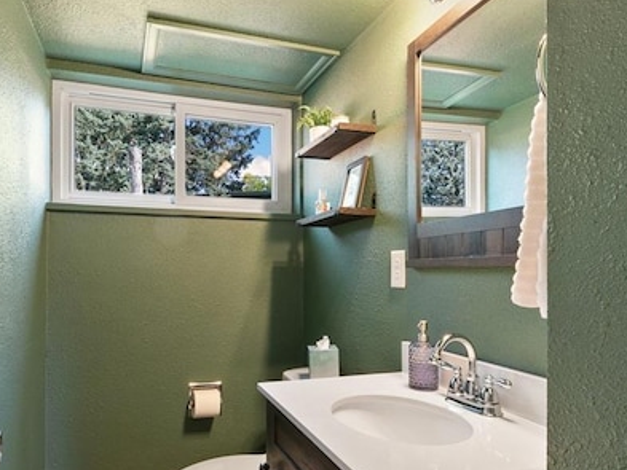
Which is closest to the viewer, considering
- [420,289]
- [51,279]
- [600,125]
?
[600,125]

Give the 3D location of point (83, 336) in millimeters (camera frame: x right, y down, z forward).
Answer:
(-1057, 470, 1909)

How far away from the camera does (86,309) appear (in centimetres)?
193

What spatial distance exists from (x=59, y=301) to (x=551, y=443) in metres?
1.94

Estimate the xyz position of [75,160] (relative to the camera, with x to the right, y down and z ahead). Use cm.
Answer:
(-116, -36, 208)

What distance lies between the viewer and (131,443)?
76.4 inches

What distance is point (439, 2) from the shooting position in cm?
137

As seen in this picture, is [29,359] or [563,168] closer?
[563,168]

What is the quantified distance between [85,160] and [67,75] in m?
0.38

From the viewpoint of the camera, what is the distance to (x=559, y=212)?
0.67 meters

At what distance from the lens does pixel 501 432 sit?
0.93 meters

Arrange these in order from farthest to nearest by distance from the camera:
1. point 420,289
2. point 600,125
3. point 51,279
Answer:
point 51,279, point 420,289, point 600,125

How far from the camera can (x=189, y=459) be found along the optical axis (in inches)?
79.8

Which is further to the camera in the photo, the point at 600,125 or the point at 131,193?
the point at 131,193

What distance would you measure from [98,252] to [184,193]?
51 centimetres

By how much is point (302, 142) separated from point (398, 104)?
2.69 feet

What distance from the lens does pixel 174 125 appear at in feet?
7.32

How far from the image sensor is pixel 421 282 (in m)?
1.41

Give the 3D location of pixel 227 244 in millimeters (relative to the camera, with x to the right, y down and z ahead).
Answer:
(-440, 53, 2188)

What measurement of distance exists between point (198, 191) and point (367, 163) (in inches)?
38.0

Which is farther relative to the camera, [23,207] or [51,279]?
[51,279]

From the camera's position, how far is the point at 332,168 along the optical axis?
6.62 feet

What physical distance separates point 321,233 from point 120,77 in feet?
3.91
